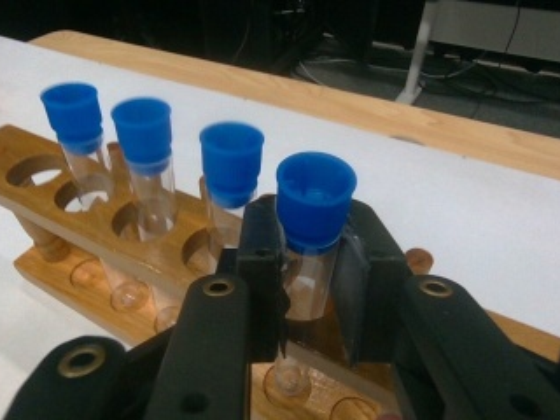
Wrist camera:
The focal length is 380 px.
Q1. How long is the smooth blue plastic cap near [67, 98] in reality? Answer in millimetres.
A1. It measures roughly 21mm.

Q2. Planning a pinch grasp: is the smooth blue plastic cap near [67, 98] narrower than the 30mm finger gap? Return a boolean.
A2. true

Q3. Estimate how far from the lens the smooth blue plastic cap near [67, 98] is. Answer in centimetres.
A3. That's 11.9cm.

